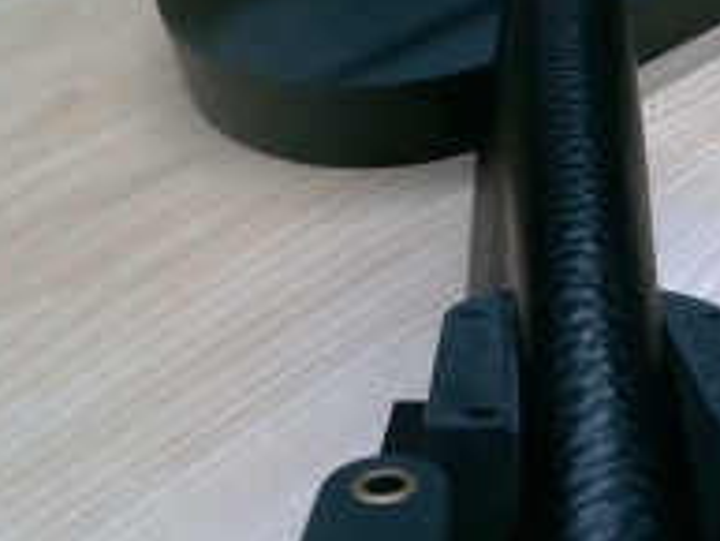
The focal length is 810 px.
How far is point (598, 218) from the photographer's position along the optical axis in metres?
0.106

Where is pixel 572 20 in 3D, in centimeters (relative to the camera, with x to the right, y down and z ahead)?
(4.2, -5.0, 15.8)

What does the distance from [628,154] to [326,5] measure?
234mm

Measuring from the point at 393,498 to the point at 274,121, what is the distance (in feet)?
0.656

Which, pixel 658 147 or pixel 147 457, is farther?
pixel 658 147

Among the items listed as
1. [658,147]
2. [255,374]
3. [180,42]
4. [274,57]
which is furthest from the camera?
[274,57]

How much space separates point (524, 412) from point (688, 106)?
208mm

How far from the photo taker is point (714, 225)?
22.1cm

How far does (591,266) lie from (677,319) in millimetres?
13

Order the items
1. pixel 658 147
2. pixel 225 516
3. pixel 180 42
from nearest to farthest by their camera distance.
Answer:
pixel 225 516
pixel 658 147
pixel 180 42

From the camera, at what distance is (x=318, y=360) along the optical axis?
0.686 feet

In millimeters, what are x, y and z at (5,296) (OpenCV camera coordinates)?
(-96, 8, 243)

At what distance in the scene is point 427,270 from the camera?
0.740 ft

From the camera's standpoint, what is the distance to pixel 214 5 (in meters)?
0.327

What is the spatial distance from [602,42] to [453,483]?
0.105 metres

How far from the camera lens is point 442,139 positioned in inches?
9.92

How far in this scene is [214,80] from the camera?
0.865 ft

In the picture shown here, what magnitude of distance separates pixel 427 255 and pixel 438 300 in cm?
1.8

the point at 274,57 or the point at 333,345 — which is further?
the point at 274,57

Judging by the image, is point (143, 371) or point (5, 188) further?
point (5, 188)

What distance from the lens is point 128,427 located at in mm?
204

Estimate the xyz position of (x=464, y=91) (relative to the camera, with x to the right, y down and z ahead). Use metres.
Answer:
(0.031, -0.053, 0.240)

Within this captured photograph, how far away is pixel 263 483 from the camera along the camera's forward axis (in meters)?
0.187
